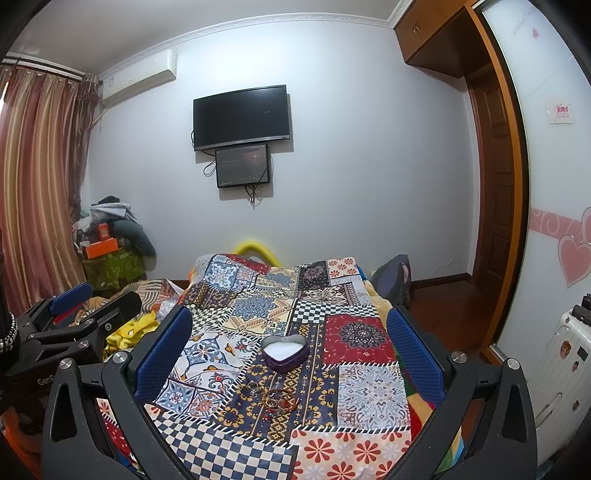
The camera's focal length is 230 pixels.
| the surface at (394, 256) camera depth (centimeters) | 174 |
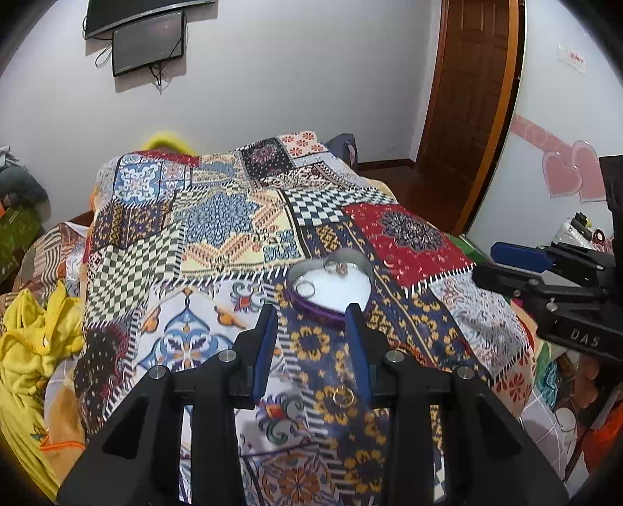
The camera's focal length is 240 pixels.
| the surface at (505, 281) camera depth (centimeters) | 11 |
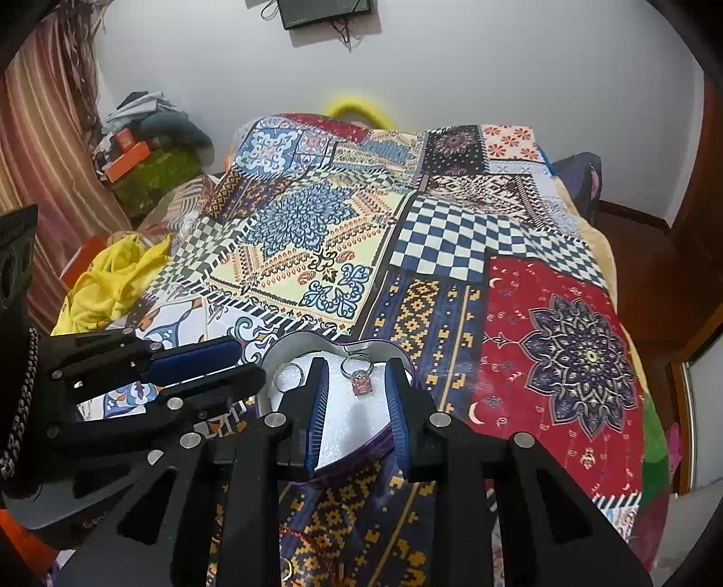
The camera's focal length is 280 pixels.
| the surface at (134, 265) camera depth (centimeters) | 53 |
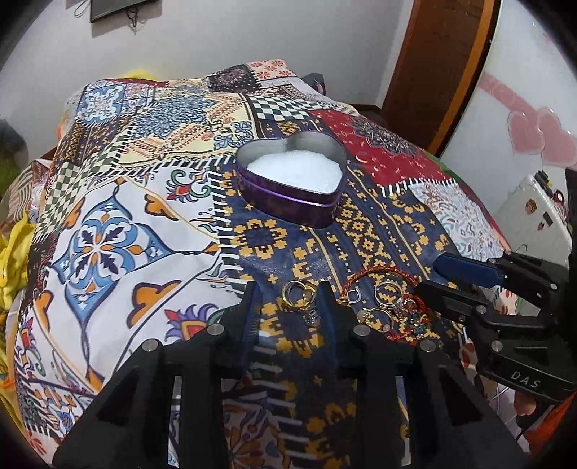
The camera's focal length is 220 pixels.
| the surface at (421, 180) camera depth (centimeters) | 22 |
